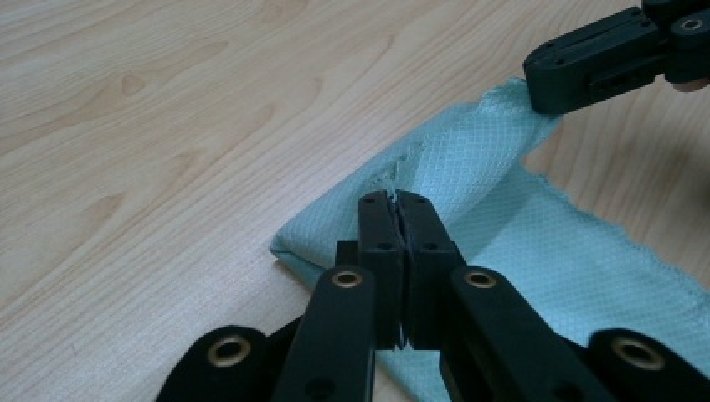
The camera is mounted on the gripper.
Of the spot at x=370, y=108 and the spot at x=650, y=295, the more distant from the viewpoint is the spot at x=370, y=108.
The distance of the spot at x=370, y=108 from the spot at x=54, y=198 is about 15.3 centimetres.
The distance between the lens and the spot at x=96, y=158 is 16.5 centimetres.
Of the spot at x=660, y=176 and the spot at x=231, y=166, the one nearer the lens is the spot at x=231, y=166.
